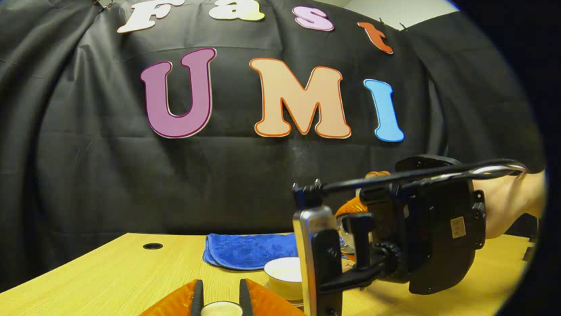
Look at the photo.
Where along the depth axis is the pale wooden tabletop near (86, 291), counting from the camera? Use a full sentence.
Answer: In camera coordinates, the pale wooden tabletop near (86, 291) has a depth of 147 millimeters.
Figure out whether pixel (226, 94) or pixel (133, 242) is nearer the camera. Use a full sentence.
Answer: Comparing pixel (133, 242) and pixel (226, 94), the smaller distance from the camera belongs to pixel (133, 242).
What distance separates the folded blue cloth near (249, 249) from the camera? Use a full sentence.
Answer: Along the camera's viewing axis, the folded blue cloth near (249, 249) is 396 millimeters out.
Find the depth of pixel (60, 126). Use a full sentence.
Answer: Pixel (60, 126) appears at a camera distance of 392 millimeters.
How far does pixel (346, 166) lie from the point of view of this shot? Use a full sentence.
Answer: The z-distance from the camera to pixel (346, 166) is 708 millimeters.
The pale wooden tabletop near (86, 291) to pixel (133, 242), how far? Use a full sentence.
Answer: The actual distance between the pale wooden tabletop near (86, 291) and pixel (133, 242) is close to 317 millimeters.
